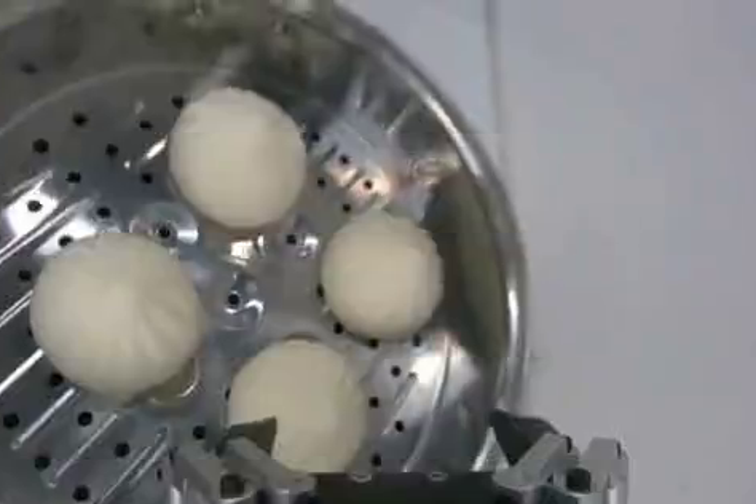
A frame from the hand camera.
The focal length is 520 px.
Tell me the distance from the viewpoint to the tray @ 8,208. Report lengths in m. The camera is 0.254 m from the tray @ 8,208.
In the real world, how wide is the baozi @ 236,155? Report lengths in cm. I'd say 7.2 cm.
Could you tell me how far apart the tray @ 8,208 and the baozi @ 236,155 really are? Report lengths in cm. ~11.6 cm
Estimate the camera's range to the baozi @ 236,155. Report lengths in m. Approximately 0.257 m.
